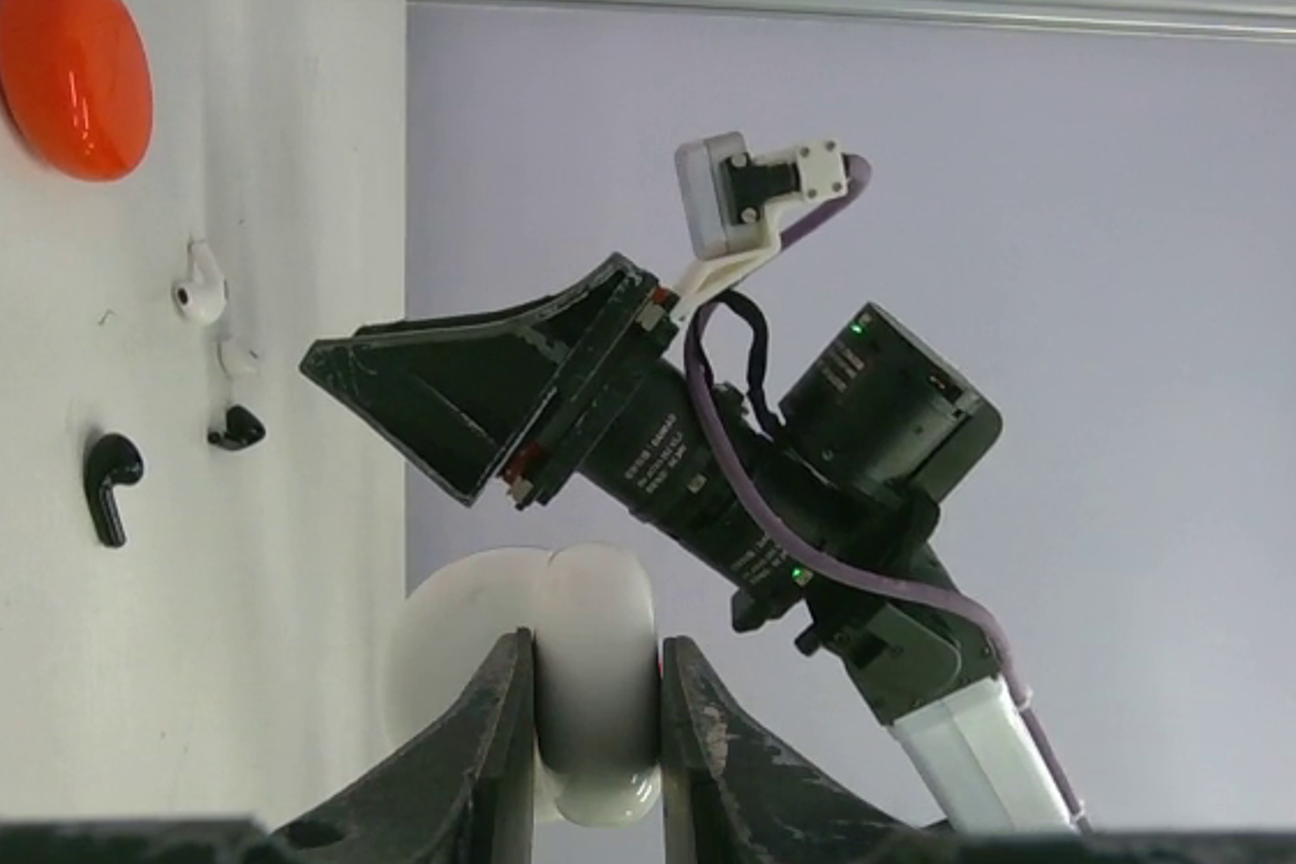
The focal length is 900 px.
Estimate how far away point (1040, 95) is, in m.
0.806
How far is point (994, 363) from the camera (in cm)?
83.3
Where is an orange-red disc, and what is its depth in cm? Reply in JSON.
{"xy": [68, 42], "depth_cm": 20.5}
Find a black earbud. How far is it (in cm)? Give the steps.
Position in the image: (114, 463)
Opposite edges: (97, 531), (122, 438)
Size in the image = √((122 − 97)² + (531 − 438)²) = 96 px
True size ≈ 2.7 cm
Distance from the camera = focal length × true size / size in the image = 900 × 2.7 / 96 = 25.3 cm
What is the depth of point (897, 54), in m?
0.800
